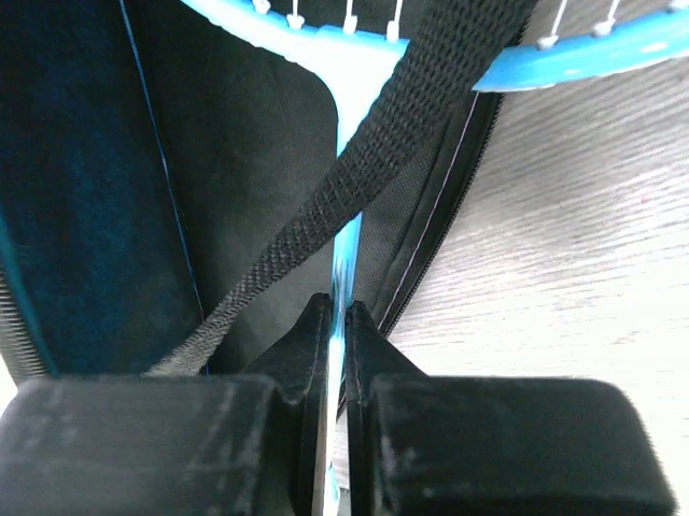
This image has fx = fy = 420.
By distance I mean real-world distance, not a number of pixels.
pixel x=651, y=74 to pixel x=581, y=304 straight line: 8 cm
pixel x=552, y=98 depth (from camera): 12 cm
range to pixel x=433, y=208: 17 cm
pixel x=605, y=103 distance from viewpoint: 12 cm
